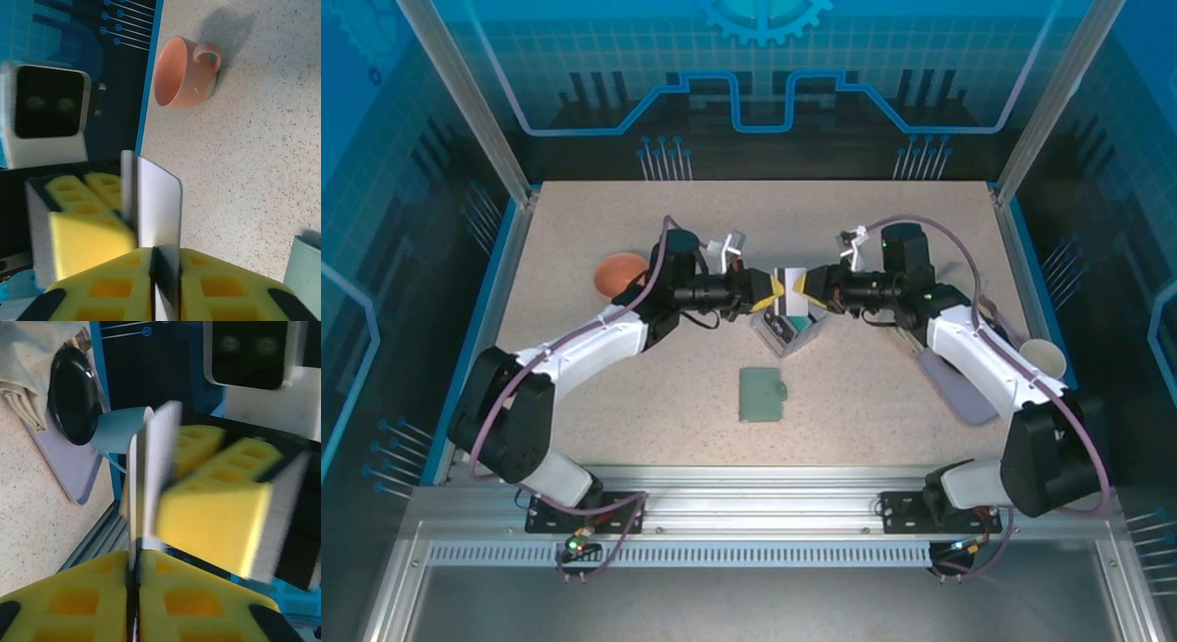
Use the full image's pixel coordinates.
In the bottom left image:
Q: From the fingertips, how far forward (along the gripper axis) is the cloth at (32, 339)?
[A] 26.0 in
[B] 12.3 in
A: [B]
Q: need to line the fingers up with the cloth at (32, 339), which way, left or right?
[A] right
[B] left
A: [B]
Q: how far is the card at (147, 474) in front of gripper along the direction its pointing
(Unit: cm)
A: 1.1 cm
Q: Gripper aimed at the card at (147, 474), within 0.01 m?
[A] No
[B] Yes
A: [A]
